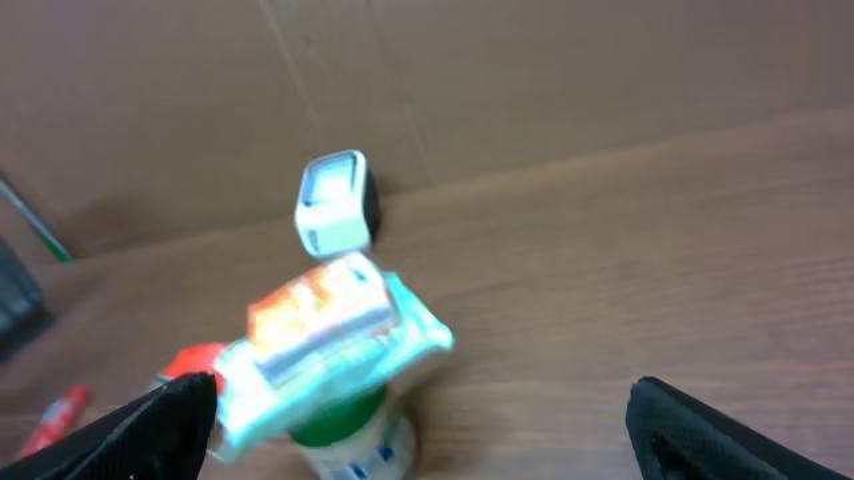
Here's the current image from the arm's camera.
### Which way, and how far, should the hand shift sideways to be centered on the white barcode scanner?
10.6 cm left.

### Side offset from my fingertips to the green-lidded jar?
3.8 cm left.

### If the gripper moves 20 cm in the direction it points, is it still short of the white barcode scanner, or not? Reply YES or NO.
YES.

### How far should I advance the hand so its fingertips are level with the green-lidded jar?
9.7 cm.

